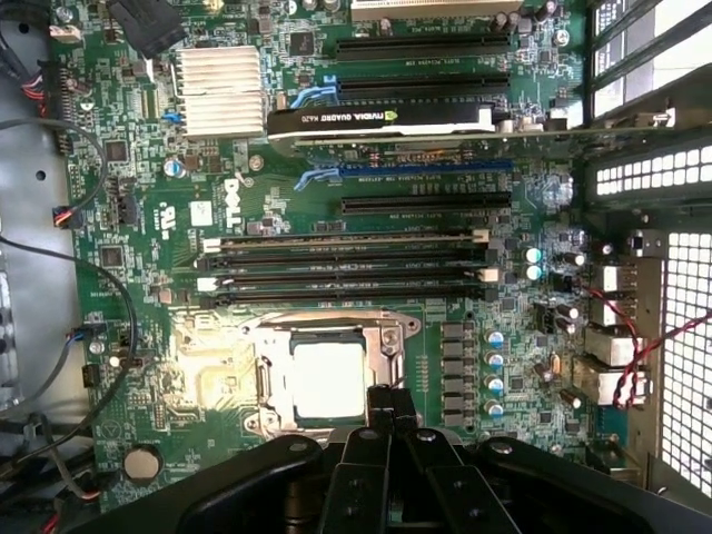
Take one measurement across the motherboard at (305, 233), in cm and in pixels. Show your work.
True size ≈ 28.1 cm
Opposite edges: (77, 255), (574, 208)
Size in pixels = √((574 − 77)² + (255 − 208)²) = 499 px
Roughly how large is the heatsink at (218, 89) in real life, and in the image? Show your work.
True size ≈ 4.6 cm
Opposite edges: (217, 48), (221, 136)
Size in pixels = √((221 − 217)² + (136 − 48)²) = 88 px
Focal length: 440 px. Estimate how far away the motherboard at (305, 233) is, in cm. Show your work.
Distance from the camera = focal length × true size / size in pixels = 440 × 28.1 / 499 = 24.8 cm
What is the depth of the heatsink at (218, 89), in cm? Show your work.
Distance from the camera = focal length × true size / size in pixels = 440 × 4.6 / 88 = 23.0 cm
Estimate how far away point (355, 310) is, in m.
0.25
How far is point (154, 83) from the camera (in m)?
0.24
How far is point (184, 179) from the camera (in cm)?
24.2
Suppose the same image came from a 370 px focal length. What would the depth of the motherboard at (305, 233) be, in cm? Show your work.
Distance from the camera = focal length × true size / size in pixels = 370 × 28.1 / 499 = 20.8 cm
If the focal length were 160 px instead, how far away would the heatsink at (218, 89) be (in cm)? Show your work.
Distance from the camera = focal length × true size / size in pixels = 160 × 4.6 / 88 = 8.4 cm
